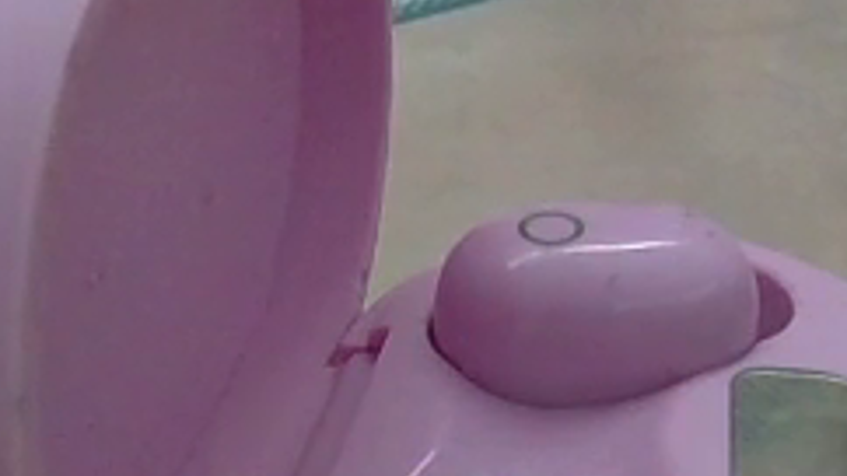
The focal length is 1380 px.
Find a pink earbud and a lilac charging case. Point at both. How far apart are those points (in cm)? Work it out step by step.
Pink earbud: pixel (579, 306), depth ~ 8.2 cm
Lilac charging case: pixel (127, 418), depth ~ 7.4 cm
Offset in the image plane ~ 2.5 cm
Depth offset = 8.2 - 7.4 = 0.8 cm
Straight-line distance = sqrt(offset in the image plane**2 + depth offset**2) = sqrt(2.5**2 + 0.8**2) = 2.6 cm
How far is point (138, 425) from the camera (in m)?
0.076
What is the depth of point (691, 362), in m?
0.083
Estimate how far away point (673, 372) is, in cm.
8.3
